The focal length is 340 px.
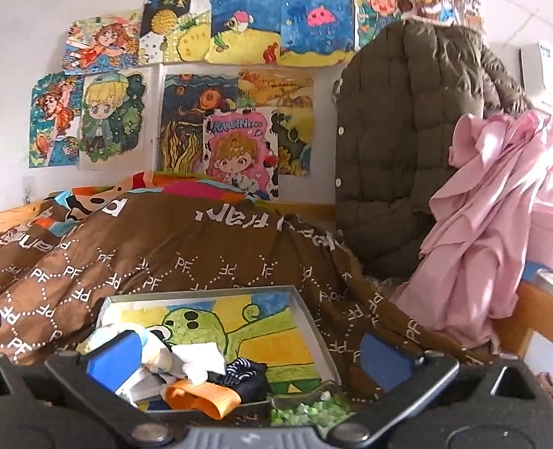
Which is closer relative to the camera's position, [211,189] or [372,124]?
[372,124]

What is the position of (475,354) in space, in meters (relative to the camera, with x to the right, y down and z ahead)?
(0.242, 0.149, 0.340)

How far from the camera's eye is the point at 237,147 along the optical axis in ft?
3.70

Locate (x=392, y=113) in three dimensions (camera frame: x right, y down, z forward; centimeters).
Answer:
(27.1, -26.0, 73.8)

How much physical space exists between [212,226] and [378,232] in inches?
14.46

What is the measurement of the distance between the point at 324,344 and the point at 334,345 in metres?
0.06

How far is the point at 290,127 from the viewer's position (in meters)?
1.13

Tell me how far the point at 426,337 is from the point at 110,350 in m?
0.41

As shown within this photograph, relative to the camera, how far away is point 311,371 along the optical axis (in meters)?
0.48

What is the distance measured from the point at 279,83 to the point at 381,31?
427mm

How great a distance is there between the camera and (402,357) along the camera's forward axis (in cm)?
9.7

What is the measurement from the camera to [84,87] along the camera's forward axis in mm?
1054

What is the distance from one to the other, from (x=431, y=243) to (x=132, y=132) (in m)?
1.01

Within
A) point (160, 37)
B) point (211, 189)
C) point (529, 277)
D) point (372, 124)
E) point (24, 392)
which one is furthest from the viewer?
point (160, 37)

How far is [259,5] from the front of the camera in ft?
3.46

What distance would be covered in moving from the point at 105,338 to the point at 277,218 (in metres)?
0.48

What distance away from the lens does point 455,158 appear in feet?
1.80

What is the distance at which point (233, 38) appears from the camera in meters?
1.07

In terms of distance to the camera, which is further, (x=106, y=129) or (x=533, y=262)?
(x=106, y=129)

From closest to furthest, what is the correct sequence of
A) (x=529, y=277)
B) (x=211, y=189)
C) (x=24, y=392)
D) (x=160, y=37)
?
(x=24, y=392), (x=529, y=277), (x=211, y=189), (x=160, y=37)

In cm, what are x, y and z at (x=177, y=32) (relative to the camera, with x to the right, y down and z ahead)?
(-33.6, -68.9, 104.5)

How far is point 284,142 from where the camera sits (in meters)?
1.14
